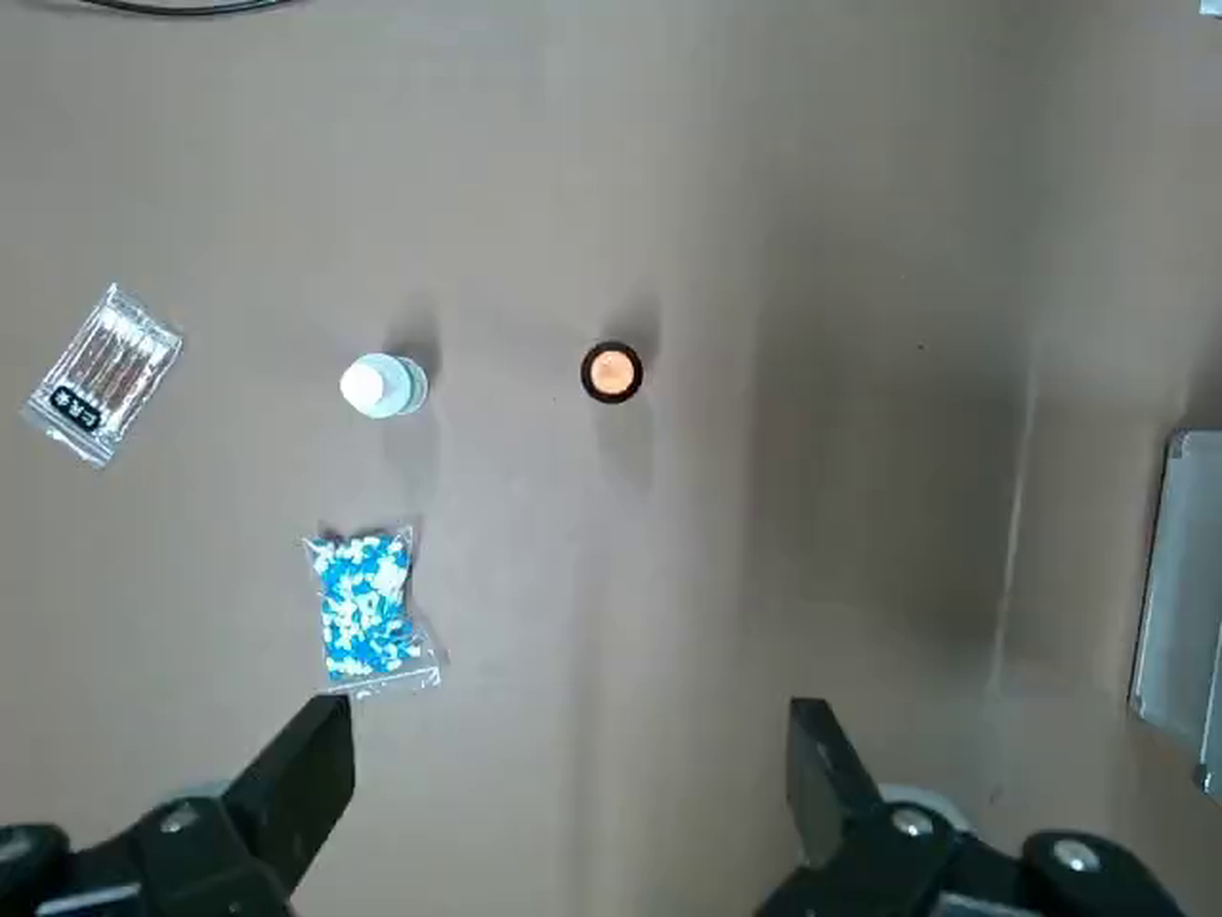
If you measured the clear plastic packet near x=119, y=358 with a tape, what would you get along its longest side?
126 millimeters.
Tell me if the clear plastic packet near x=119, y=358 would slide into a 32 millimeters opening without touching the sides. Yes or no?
No.
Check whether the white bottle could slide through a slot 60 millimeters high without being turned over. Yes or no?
No.
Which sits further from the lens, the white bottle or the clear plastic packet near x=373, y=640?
The clear plastic packet.
